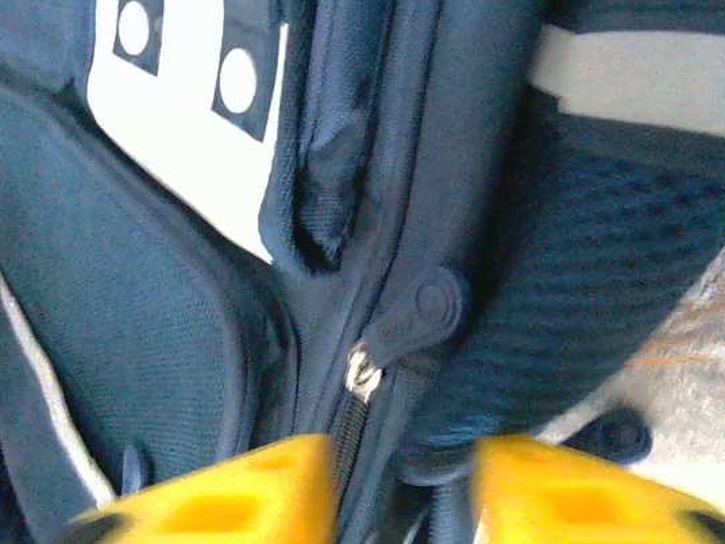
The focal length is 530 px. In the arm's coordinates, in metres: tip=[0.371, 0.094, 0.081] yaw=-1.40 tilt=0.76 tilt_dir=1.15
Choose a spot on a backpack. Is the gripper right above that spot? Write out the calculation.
Backpack: pixel (377, 191)
Spot straight below the gripper: (420, 449)
Error right in the picture ≈ -0.022 m
Error up in the picture ≈ 0.048 m
Picture right, in the arm's axes = (cos(yaw), sin(yaw)) = (cos(-1.40), sin(-1.40)) = (0.170, -0.985)
Picture up, in the arm's axes = (-sin(yaw), cos(yaw)) = (0.985, 0.170)
Move = error right × picture right + error up × picture up = -0.022 × (0.170, -0.985) + 0.048 × (0.985, 0.170) = (0.044, 0.030) m
Goal = tip + move = (0.371, 0.094) + (0.044, 0.030) = (0.415, 0.124) m
Length of the move = √(0.044² + 0.030²) = 0.053 m
Lined up (within 0.02 m)? 0.053 ≥ 0.02, so no
